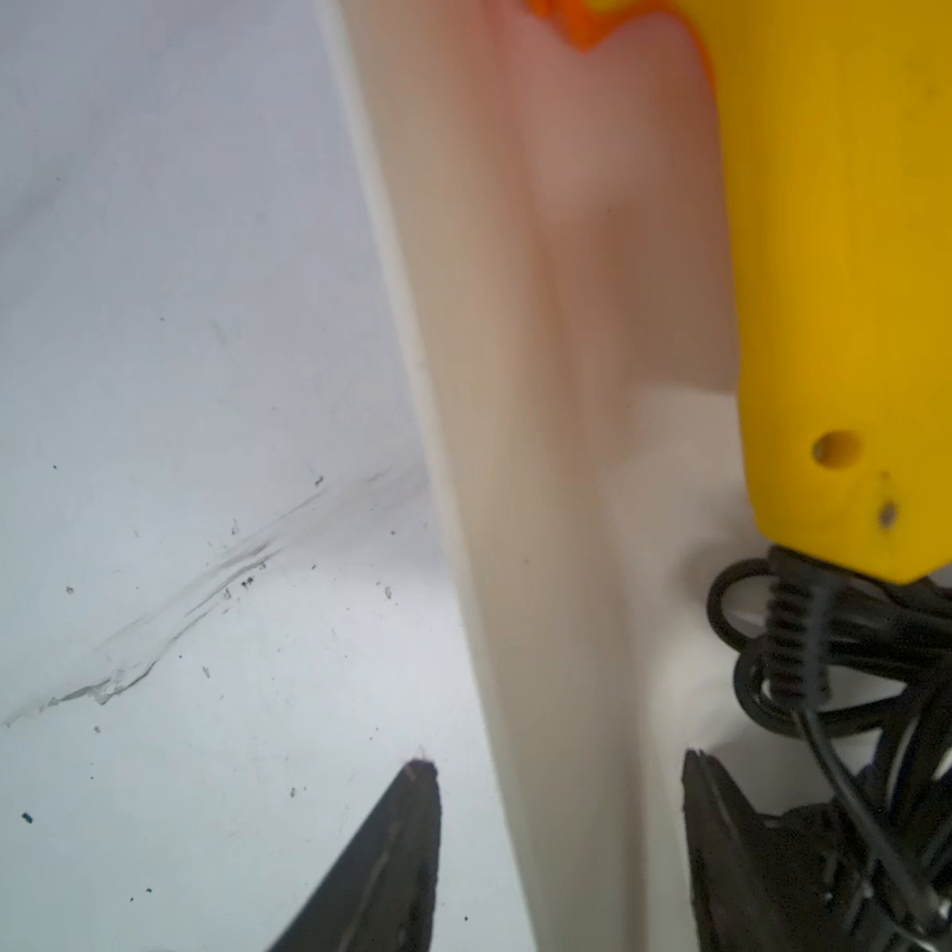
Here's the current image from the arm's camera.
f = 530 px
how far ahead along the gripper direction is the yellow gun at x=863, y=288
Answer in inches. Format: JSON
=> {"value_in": 0.3}
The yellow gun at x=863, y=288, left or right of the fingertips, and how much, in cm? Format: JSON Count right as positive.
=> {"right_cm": 4.1}
